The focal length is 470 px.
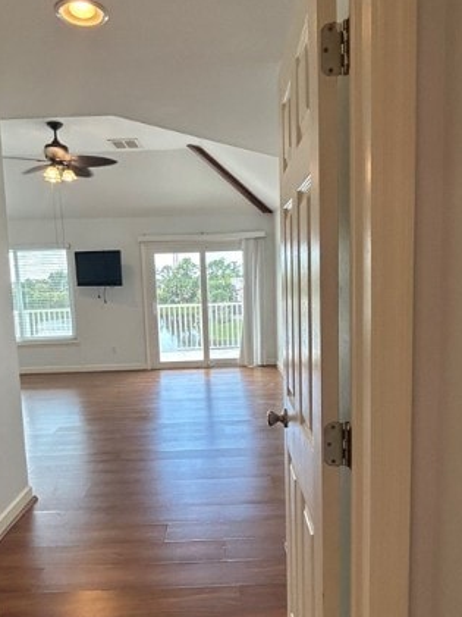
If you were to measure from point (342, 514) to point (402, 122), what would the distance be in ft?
2.96

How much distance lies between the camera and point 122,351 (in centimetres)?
785

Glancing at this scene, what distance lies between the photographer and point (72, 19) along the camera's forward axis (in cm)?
186

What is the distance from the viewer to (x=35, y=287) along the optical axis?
7880 millimetres

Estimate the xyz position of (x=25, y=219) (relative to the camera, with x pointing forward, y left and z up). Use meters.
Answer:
(7.67, 3.38, 1.42)

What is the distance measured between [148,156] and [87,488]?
476cm

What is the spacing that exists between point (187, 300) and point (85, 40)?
596 cm

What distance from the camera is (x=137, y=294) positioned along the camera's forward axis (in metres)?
7.87

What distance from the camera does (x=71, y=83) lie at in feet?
7.98

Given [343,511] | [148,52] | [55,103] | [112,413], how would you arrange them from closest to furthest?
[343,511] → [148,52] → [55,103] → [112,413]

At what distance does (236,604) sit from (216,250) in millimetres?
6185

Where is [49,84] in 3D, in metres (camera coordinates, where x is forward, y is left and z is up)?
(2.49, 0.96, 1.16)

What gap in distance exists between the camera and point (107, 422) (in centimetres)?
498

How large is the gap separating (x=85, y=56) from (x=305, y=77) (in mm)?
1502

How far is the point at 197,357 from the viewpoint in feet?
26.0

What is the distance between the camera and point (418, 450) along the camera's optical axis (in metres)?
0.83

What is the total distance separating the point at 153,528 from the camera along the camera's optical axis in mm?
2719

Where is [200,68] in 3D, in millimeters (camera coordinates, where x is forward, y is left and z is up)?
(2290, 150, 1130)

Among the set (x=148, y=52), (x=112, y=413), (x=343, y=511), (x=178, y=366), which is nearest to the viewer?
(x=343, y=511)

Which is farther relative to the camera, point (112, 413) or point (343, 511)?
point (112, 413)

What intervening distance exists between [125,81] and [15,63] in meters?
0.51

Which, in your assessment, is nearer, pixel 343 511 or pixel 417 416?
pixel 417 416

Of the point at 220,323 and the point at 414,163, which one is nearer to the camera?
the point at 414,163
